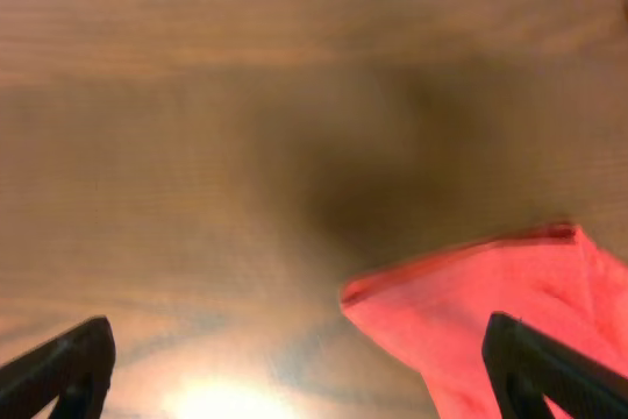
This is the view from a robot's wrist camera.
> Align with the coral cloth at x=537, y=275: left or right?
right
> How far should the end effector advance along its axis to be level with the coral cloth at x=537, y=275? A rough figure will do. Spell it out.
twelve centimetres
